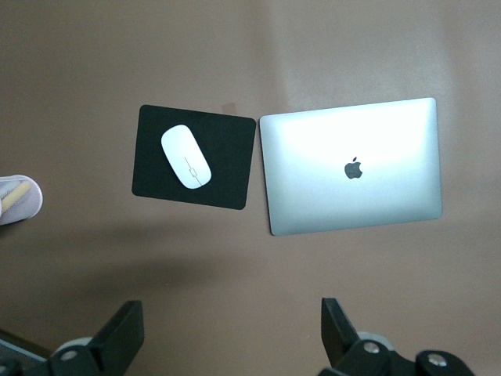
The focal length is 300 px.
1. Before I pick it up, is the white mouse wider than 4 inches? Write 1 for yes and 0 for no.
0
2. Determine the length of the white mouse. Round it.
4 inches
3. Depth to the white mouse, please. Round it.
20 inches
